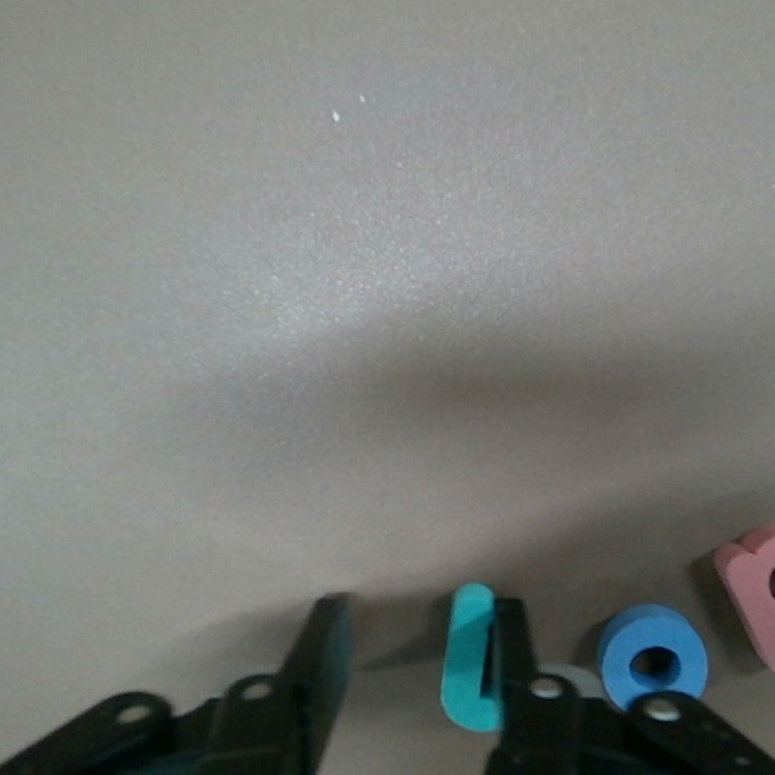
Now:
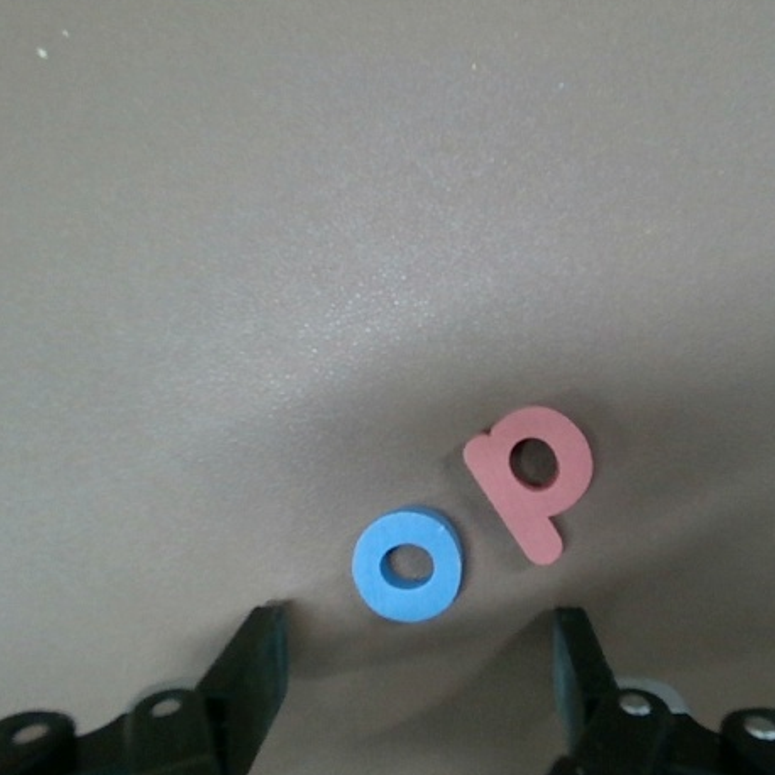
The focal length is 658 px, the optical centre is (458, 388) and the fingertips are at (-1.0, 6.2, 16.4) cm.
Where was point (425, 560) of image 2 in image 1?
[674, 663]
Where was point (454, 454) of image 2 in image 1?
[704, 559]
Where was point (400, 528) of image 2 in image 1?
[653, 631]
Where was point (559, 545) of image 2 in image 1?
out of view
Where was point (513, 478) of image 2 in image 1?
[770, 595]
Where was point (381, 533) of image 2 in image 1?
[636, 634]
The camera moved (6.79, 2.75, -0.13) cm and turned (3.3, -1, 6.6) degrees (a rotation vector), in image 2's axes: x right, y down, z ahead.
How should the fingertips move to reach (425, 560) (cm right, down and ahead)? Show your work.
Same point in image 1: (674, 663)
Lens distortion: small
With the camera's turn undone = (674, 663) rotated by (-3.3, 1, -6.6) degrees = (726, 682)
Disparity in x = 726 - 425 = 301 px
Pixels from centre = 726 - 458 = 268 px
Depth = (focal length * move right - pixels from centre * move ahead) / disparity = (658 * 6.79 - 268 * (-0.13)) / 301 = (4467.82 - (-34.84)) / 301 = 4502.66 / 301 = 15.0 cm
Right of the camera = (x - centre x) * depth / focal length = (425 - 458) * 15.0 / 658 = -0.8 cm
Down from the camera = (y - centre y) * depth / focal length = (560 - 388) * 15.0 / 658 = 3.9 cm
From the fingertips = (right, down, depth) - fingertips = (-0.8, 3.9, 15.0) - (-1.0, 6.2, 16.4) = (0.2, -2.3, -1.4) cm
Would closing now pinch that exact spot? no
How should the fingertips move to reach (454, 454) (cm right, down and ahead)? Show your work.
Same point in image 1: (704, 559)
Lens distortion: small
With the camera's turn undone = (704, 559) rotated by (-3.3, 1, -6.6) degrees = (742, 570)
Disparity in x = 742 - 454 = 288 px
Pixels from centre = 742 - 458 = 284 px
Depth = (focal length * move right - pixels from centre * move ahead) / disparity = (658 * 6.79 - 284 * (-0.13)) / 288 = (4467.82 - (-36.92)) / 288 = 4504.74 / 288 = 15.6 cm
Right of the camera = (x - centre x) * depth / focal length = (454 - 458) * 15.6 / 658 = -0.1 cm
Down from the camera = (y - centre y) * depth / focal length = (454 - 388) * 15.6 / 658 = 1.6 cm
From the fingertips = (right, down, depth) - fingertips = (-0.1, 1.6, 15.6) - (-1.0, 6.2, 16.4) = (0.9, -4.6, -0.8) cm
Would closing now pinch that exact spot? no
